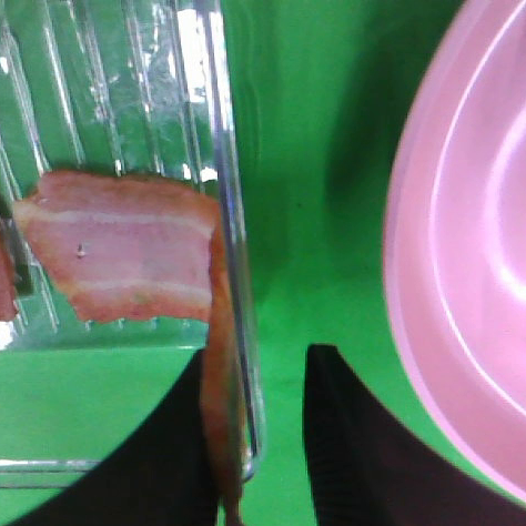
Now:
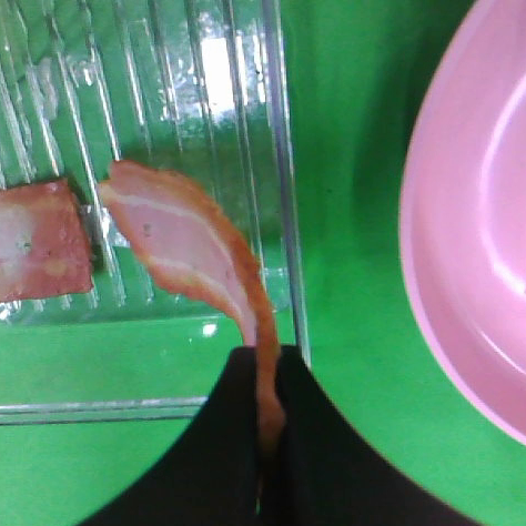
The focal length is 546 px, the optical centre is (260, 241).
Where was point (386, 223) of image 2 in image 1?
[364, 245]
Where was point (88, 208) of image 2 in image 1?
[8, 222]
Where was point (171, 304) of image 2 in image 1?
[113, 331]
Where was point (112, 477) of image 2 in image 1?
hidden
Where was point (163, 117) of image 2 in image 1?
[95, 118]
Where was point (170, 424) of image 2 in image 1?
hidden
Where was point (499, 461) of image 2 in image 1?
hidden
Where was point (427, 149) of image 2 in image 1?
[412, 163]
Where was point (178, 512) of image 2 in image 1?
on the gripper
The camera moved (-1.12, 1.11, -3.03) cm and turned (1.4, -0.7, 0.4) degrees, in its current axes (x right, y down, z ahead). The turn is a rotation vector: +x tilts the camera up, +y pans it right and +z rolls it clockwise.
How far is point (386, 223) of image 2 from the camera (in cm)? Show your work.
In image 1: (364, 245)
Lens distortion: small
Corrected for the turn = (364, 245) rotated by (-1.4, 0.7, -0.4) degrees = (371, 258)
Disparity in y = 258 - 223 = 35 px
Pixels from centre = 258 - 241 = 17 px
Depth = (focal length × move down - pixels from centre × move ahead) / disparity = (546 × 1.11 - 17 × (-3.03)) / 35 = (606.06 - (-51.51)) / 35 = 657.57 / 35 = 18.8 cm
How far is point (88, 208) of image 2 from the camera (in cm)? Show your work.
In image 1: (8, 222)
Lens distortion: small
Corrected for the turn = (8, 222) rotated by (-1.4, 0.7, -0.4) degrees = (16, 237)
Disparity in x = 16 - 88 = -72 px
Pixels from centre = 16 - 260 = -244 px
Depth = (focal length × move right - pixels from centre × move ahead) / disparity = (546 × (-1.12) - (-244) × (-3.03)) / (-72) = (-611.52 - 739.32) / (-72) = -1350.84 / (-72) = 18.8 cm
